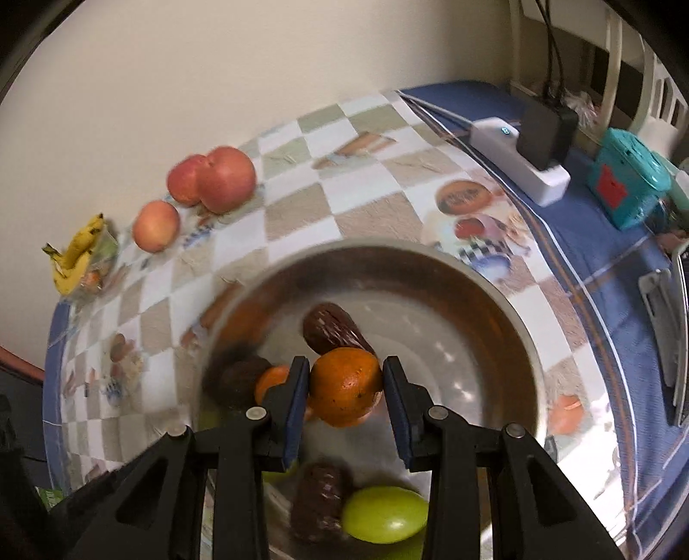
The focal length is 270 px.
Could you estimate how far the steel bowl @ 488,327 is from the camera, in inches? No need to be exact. 6 in.
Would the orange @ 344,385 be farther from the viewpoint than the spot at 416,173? Nope.
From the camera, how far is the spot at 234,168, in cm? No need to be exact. 25 cm.
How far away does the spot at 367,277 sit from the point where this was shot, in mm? 190 mm.
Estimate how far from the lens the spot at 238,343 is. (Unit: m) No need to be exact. 0.19 m.
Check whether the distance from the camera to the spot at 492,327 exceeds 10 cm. Yep.
